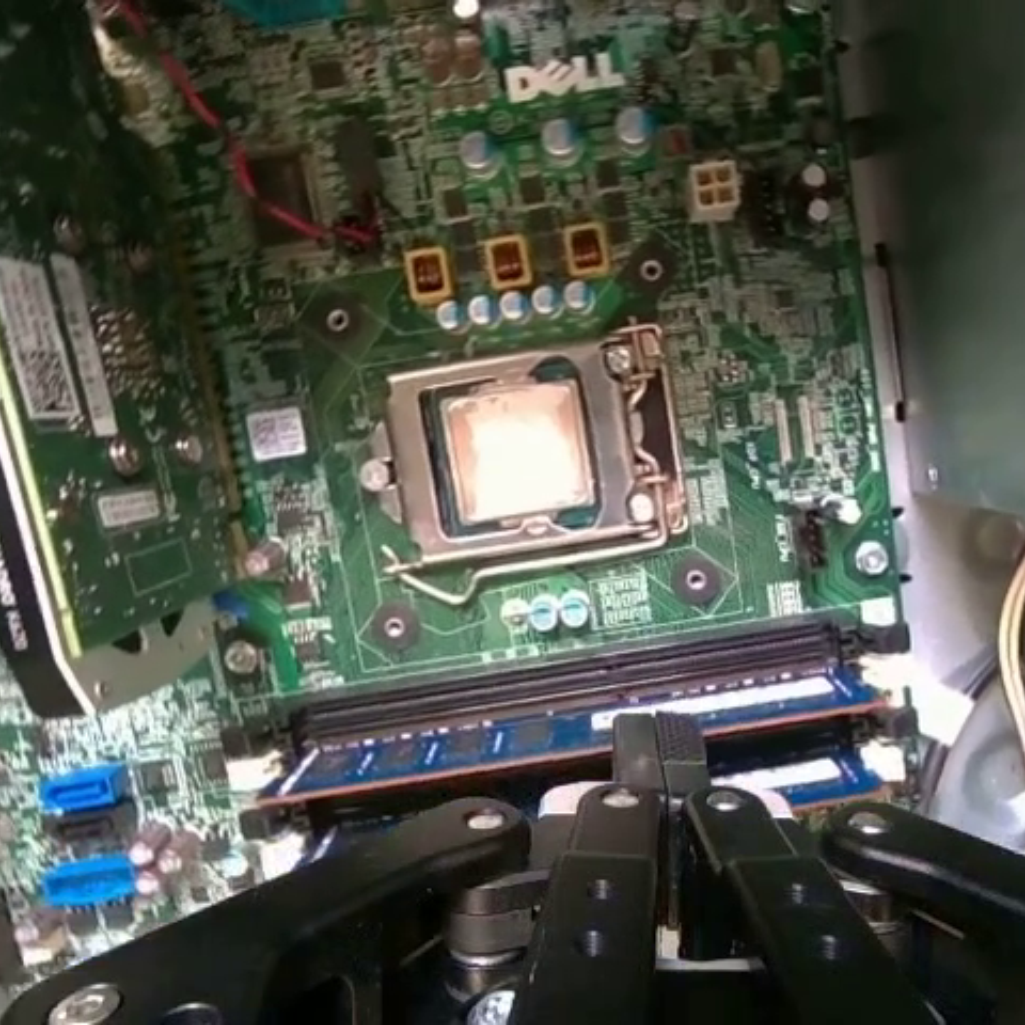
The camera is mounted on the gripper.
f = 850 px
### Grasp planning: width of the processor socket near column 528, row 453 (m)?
0.05

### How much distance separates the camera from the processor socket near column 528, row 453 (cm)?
20

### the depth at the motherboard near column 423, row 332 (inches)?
8

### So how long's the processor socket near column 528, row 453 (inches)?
3

